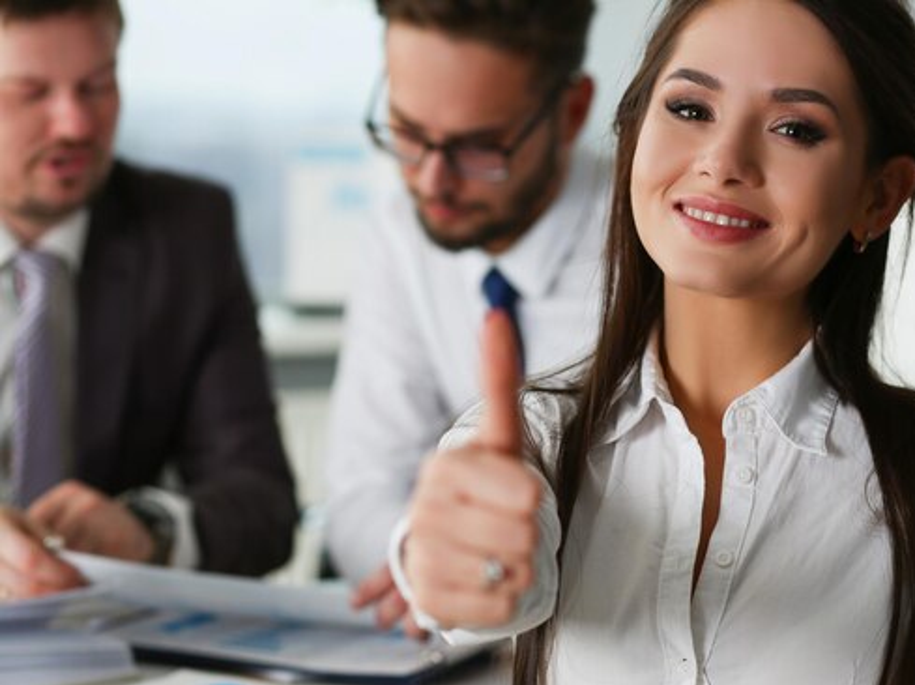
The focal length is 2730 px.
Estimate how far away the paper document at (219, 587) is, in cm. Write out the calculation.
Endpoints: (84, 575), (369, 611)
Physical size ≈ 22.5 cm
Size in pixels = √((369 - 84)² + (611 - 575)²) = 287 px
Depth = focal length × physical size / size in pixels = 2730 × 22.5 / 287 = 214.0 cm
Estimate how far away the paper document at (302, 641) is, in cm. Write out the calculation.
Endpoints: (118, 629), (466, 661)
Physical size ≈ 27.0 cm
Size in pixels = √((466 - 118)² + (661 - 629)²) = 349 px
Depth = focal length × physical size / size in pixels = 2730 × 27.0 / 349 = 211.2 cm
